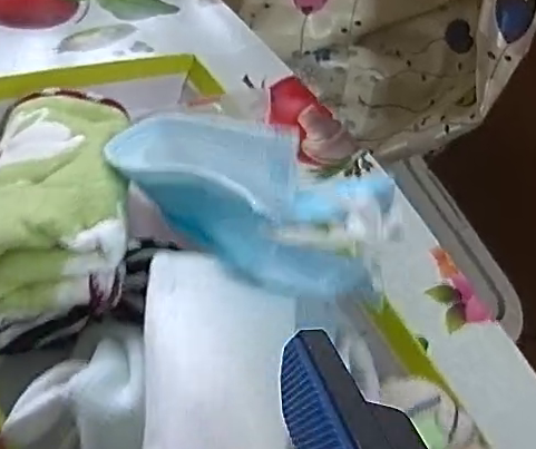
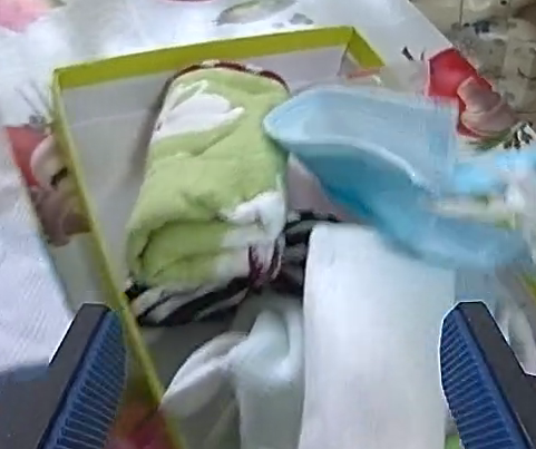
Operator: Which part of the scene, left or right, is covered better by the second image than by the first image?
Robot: Left
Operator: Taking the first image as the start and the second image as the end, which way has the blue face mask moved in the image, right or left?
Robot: Right
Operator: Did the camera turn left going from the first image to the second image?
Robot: Yes
